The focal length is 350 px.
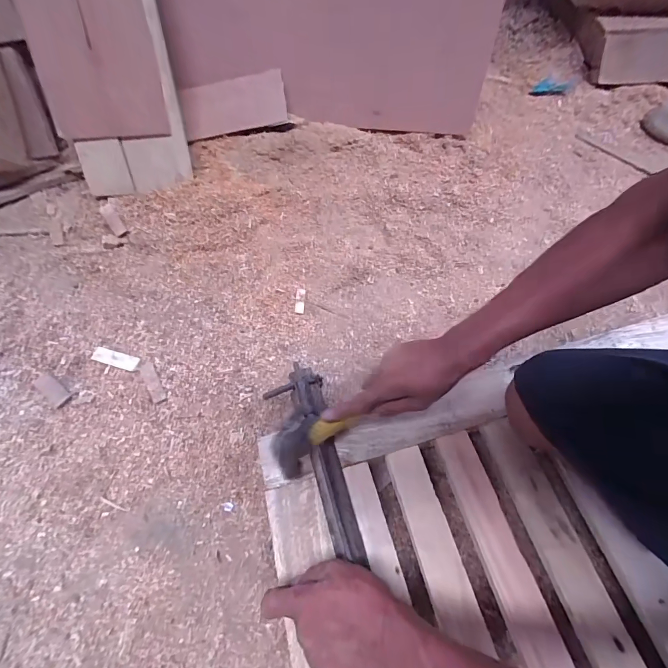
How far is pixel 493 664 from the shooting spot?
283 millimetres

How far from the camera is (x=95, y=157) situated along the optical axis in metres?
0.725

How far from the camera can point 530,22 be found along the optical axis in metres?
1.049

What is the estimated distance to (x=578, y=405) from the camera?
0.412m

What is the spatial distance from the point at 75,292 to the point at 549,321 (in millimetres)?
818

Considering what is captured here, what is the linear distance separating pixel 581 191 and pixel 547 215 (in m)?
0.119

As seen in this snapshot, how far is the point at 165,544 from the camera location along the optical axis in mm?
524

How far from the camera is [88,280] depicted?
696 mm

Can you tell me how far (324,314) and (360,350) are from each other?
98 millimetres

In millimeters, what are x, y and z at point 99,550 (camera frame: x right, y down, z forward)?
(-349, 322, 518)

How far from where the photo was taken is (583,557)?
0.431 meters

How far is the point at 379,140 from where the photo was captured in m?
0.753

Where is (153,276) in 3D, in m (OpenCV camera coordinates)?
(-0.357, -0.114, 0.690)

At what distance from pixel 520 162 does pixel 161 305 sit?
835 mm

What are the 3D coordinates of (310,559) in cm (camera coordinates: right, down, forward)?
(-3.0, 28.5, 43.9)

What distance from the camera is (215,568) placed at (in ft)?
1.693

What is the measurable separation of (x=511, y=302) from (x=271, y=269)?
0.436 meters

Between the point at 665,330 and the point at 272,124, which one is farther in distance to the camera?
the point at 272,124

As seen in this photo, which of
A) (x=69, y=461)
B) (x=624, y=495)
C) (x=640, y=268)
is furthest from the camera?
(x=69, y=461)

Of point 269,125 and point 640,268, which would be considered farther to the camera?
point 269,125

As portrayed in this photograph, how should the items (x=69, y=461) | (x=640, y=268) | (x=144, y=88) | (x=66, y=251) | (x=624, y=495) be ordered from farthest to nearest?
(x=66, y=251) > (x=144, y=88) > (x=69, y=461) > (x=624, y=495) > (x=640, y=268)

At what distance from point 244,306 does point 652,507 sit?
2.103 ft

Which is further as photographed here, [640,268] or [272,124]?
[272,124]
